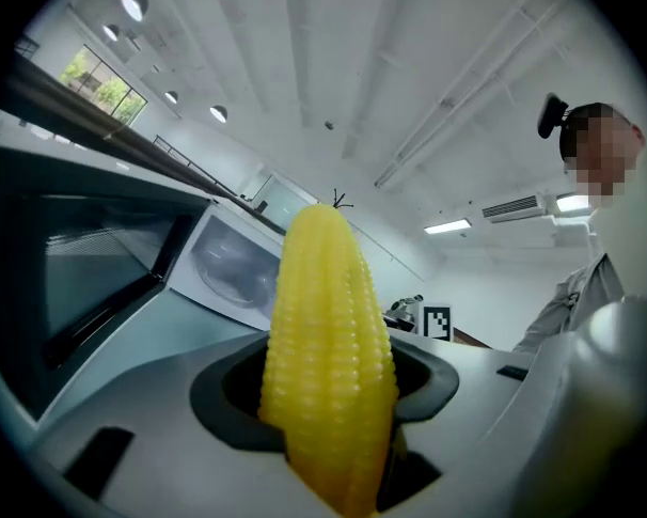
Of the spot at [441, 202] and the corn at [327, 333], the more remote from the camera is the spot at [441, 202].
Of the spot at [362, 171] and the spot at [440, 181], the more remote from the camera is the spot at [362, 171].
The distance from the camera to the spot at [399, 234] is 4.06 metres.
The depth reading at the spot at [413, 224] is 4.02 metres.
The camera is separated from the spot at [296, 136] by 3.74 metres.
